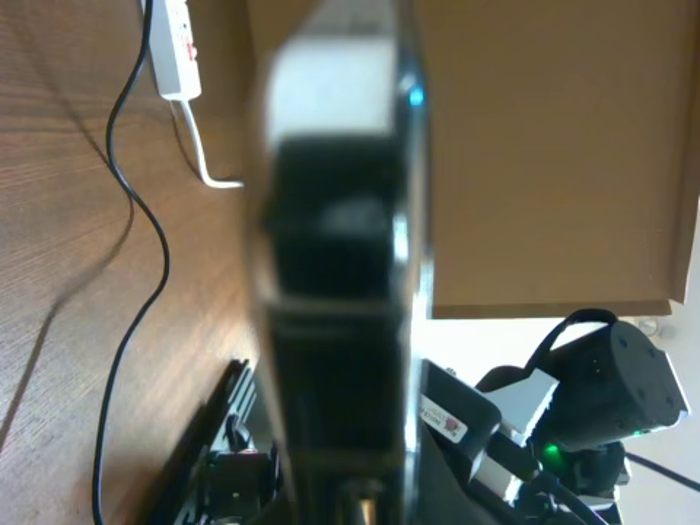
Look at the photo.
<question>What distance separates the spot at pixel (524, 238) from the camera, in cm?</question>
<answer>85.9 centimetres.</answer>
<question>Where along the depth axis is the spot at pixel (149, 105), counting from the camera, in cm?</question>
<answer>46.2 centimetres.</answer>
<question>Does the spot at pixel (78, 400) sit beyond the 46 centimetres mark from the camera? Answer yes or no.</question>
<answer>No.</answer>
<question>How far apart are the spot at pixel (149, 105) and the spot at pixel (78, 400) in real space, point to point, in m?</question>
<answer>0.273 metres.</answer>
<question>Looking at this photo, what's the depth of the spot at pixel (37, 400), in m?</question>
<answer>0.305 metres.</answer>
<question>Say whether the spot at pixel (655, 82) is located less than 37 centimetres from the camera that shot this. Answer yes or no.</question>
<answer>No.</answer>
